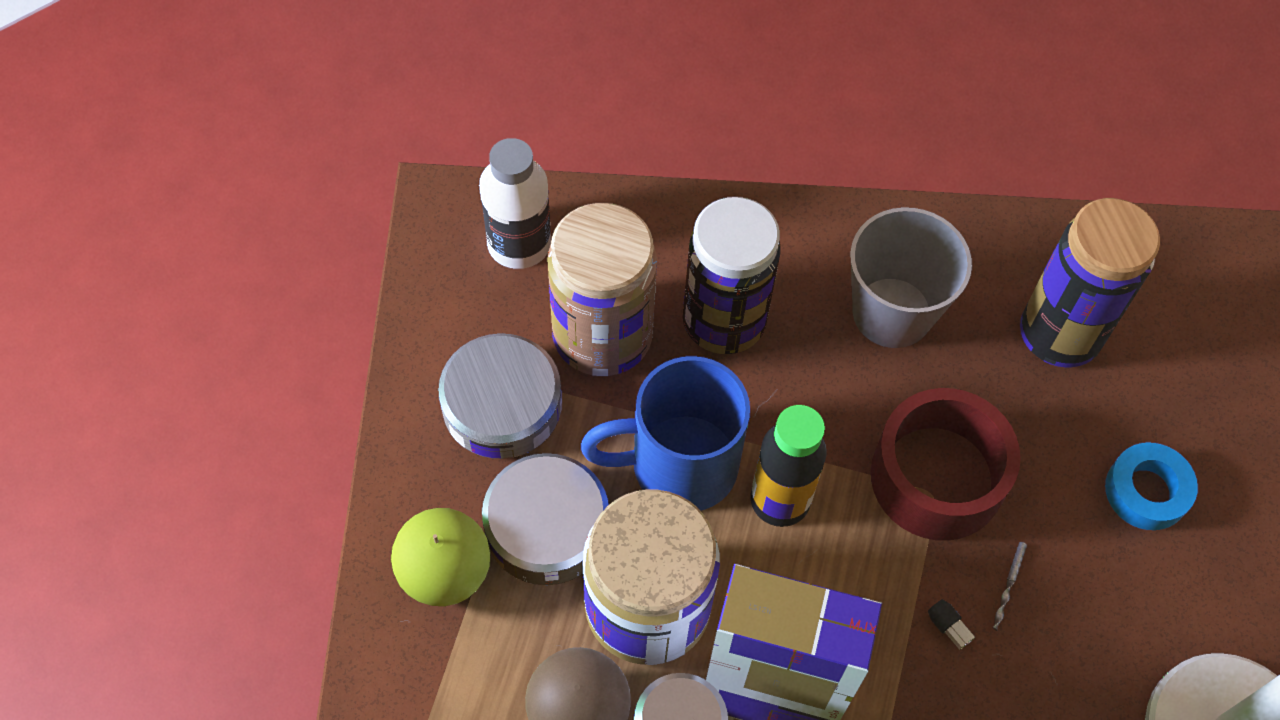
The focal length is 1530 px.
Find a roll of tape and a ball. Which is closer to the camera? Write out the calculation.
Roll of tape: pixel (964, 423), depth ≈ 107.5 cm
Ball: pixel (578, 688), depth ≈ 93.7 cm
Compare the depths: 93.7 < 107.5
Answer: ball
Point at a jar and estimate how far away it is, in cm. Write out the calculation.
Position in the image: (650, 576)
Endpoints: (584, 577), (717, 577)
Size in pixels = 717 - 584 = 133 px
Physical size ≈ 8.2 cm
Distance = focal length · physical size / size in pixels = 1530 · 8.2 / 133 = 94.3 cm
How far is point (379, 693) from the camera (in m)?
1.001
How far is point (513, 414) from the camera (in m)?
1.054
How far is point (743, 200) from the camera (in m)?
1.030
